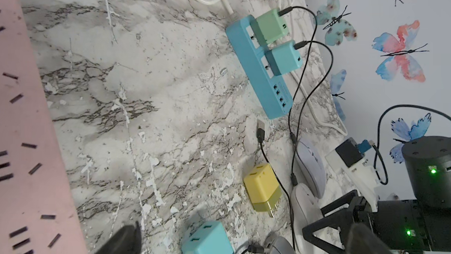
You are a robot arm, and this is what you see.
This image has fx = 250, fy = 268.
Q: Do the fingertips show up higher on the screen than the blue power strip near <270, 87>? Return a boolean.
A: false
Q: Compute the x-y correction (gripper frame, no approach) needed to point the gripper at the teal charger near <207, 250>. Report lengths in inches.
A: left 1.2in, down 5.4in
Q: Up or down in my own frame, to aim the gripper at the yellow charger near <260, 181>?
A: down
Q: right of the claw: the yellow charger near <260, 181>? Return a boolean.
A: true
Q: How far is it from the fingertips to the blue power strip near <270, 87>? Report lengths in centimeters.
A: 31.0cm
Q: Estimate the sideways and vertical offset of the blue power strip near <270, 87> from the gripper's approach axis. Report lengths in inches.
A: right 1.9in, down 3.4in
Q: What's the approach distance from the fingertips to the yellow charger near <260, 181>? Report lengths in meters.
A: 0.173m
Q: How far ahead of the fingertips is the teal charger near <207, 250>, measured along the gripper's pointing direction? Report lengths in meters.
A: 0.082m
